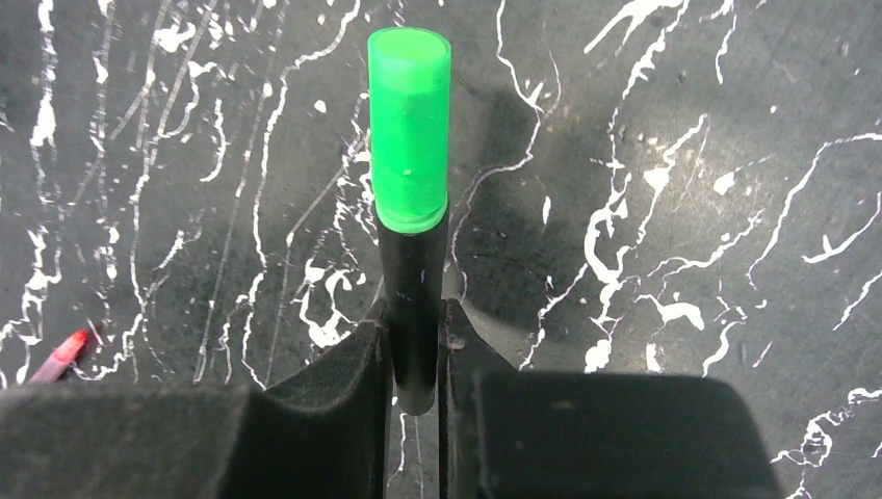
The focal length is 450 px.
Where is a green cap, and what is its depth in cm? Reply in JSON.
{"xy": [409, 51], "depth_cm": 7.4}
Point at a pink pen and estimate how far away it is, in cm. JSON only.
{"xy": [56, 364], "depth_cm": 26.6}
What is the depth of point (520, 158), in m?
0.169
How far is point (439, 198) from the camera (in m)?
0.091
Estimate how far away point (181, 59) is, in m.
0.204
